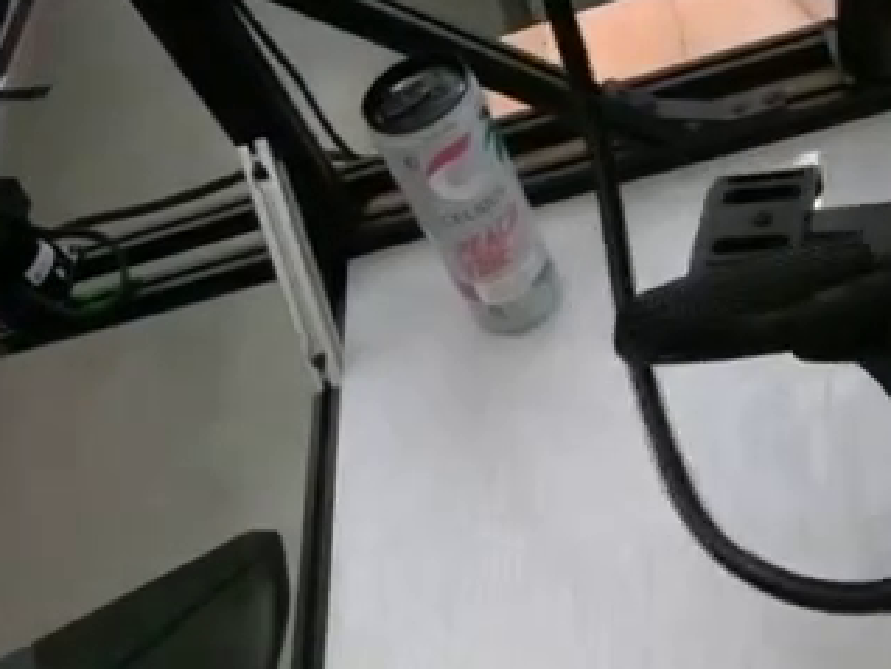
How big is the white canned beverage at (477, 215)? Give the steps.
Real size ≈ 15.7 cm
Edge pixels: (400, 63), (531, 323)
Apparent size = √((531 - 400)² + (323 - 63)²) = 291 px
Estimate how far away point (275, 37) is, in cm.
49.1
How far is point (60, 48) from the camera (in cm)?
269.6
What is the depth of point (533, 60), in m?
0.519
